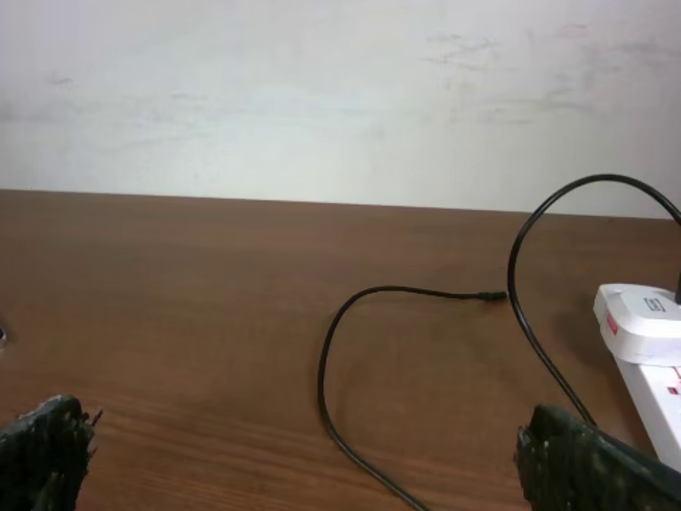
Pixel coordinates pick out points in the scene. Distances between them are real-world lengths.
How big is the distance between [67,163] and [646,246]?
31.08 inches

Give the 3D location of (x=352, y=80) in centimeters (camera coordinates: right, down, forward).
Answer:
(1.4, -21.3, 56.1)

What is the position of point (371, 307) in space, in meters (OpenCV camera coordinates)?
(0.027, 0.048, 0.431)

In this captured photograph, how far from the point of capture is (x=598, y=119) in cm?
53.8

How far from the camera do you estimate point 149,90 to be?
60.9 centimetres

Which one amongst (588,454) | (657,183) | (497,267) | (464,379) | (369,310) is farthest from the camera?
(657,183)

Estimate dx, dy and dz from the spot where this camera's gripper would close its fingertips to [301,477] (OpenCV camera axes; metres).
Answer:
(-0.017, 0.100, 0.182)

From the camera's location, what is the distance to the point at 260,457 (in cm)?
28.9

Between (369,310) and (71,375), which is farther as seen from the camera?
(369,310)

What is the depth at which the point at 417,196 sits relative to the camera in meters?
0.62

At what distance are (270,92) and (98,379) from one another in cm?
39.9

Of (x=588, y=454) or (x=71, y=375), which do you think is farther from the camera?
(x=71, y=375)

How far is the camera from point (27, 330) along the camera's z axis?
40.7 centimetres

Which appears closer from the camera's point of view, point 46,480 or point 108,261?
point 46,480

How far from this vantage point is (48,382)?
34.8cm

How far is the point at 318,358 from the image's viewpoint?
0.37 meters

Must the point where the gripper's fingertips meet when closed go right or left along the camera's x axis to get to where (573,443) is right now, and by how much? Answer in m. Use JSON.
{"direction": "right", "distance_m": 0.047}

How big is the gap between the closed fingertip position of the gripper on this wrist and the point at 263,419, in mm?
240

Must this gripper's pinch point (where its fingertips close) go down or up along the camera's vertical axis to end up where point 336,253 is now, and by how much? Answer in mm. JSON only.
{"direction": "up", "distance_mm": 37}

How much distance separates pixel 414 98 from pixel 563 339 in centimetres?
32.3

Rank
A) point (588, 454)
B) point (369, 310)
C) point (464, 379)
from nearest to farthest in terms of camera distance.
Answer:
point (588, 454), point (464, 379), point (369, 310)

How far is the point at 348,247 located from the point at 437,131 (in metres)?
0.19

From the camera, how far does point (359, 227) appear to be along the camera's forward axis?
57.7 cm

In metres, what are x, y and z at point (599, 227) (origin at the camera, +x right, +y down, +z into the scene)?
(0.305, -0.033, 0.563)

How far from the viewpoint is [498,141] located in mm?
567

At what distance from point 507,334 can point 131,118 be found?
1.844 feet

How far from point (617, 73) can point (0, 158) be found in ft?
2.86
